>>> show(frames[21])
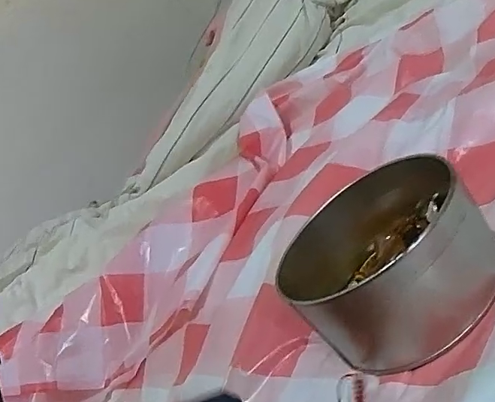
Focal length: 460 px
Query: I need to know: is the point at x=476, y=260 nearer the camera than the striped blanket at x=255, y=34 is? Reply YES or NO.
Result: YES.
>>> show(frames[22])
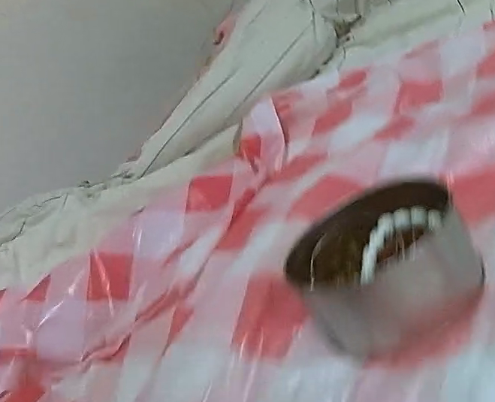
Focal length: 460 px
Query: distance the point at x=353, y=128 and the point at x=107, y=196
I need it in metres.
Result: The point at x=107, y=196 lies at a distance from the point at x=353, y=128 of about 0.405 metres.
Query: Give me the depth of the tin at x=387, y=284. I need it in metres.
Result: The range from the camera to the tin at x=387, y=284 is 0.194 metres.
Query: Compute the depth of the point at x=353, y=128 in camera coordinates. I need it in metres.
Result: The distance from the camera to the point at x=353, y=128 is 0.498 metres.
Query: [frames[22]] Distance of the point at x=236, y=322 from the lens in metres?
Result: In camera coordinates, the point at x=236, y=322 has a depth of 0.295 metres.
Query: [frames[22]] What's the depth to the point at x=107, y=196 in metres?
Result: The estimated depth of the point at x=107, y=196 from the camera is 0.716 metres.
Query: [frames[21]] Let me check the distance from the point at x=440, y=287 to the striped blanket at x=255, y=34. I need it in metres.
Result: The real-world distance between the point at x=440, y=287 and the striped blanket at x=255, y=34 is approximately 0.733 metres.
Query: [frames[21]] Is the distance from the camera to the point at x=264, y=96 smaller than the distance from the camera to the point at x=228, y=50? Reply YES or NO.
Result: YES.
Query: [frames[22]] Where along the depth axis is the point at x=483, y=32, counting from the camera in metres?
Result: Seen from the camera, the point at x=483, y=32 lies at a depth of 0.464 metres.
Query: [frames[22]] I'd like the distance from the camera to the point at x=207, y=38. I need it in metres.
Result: The camera sees the point at x=207, y=38 at a depth of 1.265 metres.
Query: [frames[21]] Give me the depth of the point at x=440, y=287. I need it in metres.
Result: The distance between the lens and the point at x=440, y=287 is 0.164 metres.
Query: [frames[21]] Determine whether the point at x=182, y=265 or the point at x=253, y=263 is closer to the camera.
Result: The point at x=182, y=265 and the point at x=253, y=263 differ in depth, and the closer of them is the point at x=253, y=263.
